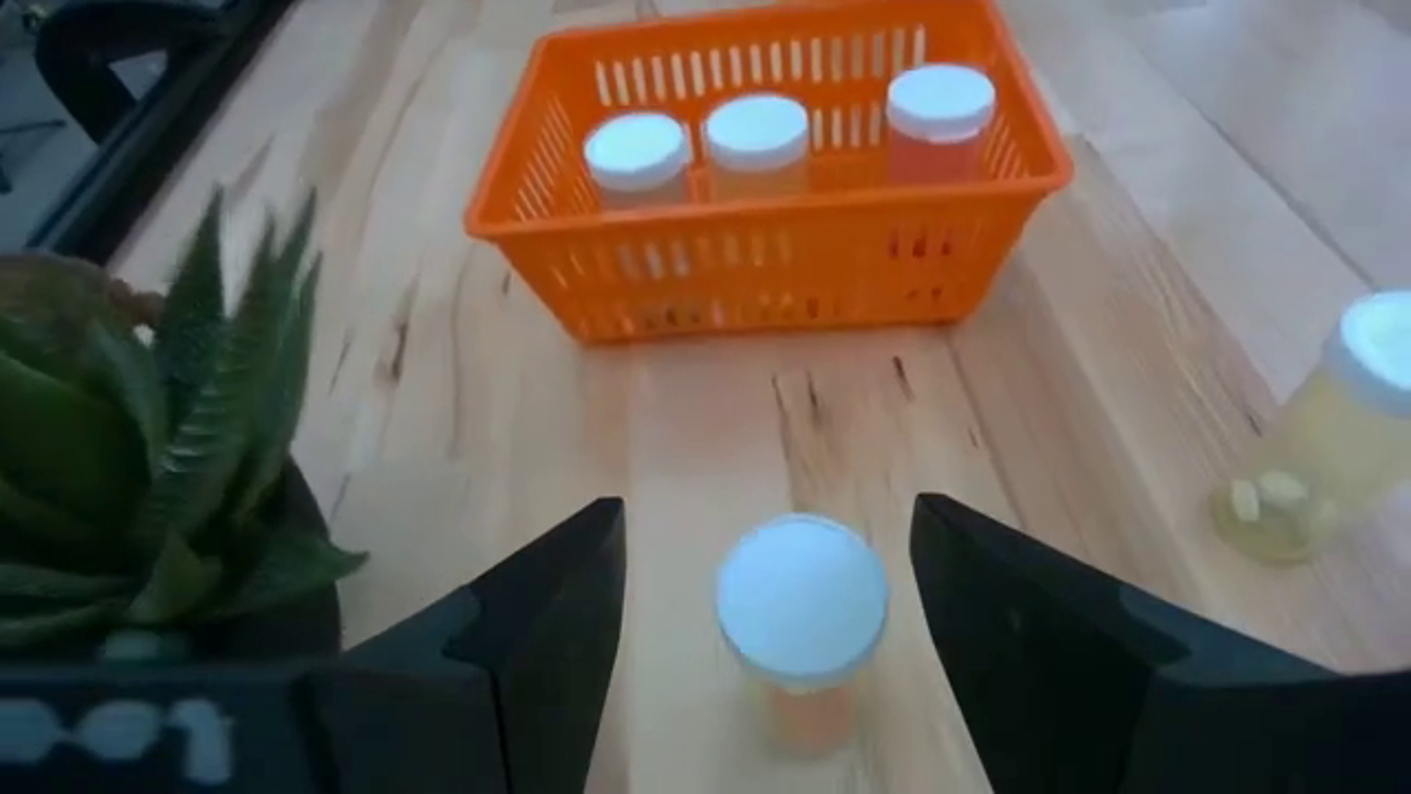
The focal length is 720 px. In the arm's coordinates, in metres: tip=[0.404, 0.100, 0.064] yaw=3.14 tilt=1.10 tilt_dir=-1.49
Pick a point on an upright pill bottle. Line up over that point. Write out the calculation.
Upright pill bottle: pixel (803, 607)
Where the gripper would land: (779, 544)
Offset right in the picture ~ 0.003 m
Offset up in the picture ~ -0.011 m
Picture right, in the arm's axes = (cos(yaw), sin(yaw)) = (cos(3.14), sin(3.14)) = (-1.000, 0.002)
Picture up, in the arm's axes = (-sin(yaw), cos(yaw)) = (-0.002, -1.000)
Move = offset right * picture right + offset up * picture up = 0.003 * (-1.000, 0.002) + (-0.011) * (-0.002, -1.000) = (-0.003, 0.011) m
New position = tip + move = (0.404, 0.100) + (-0.003, 0.011) = (0.401, 0.111) m
Distance to move = sqrt((-0.003)**2 + 0.011**2) = 0.011 m
Lined up before moving (within 0.02 m)? 0.011 < 0.02, so yes
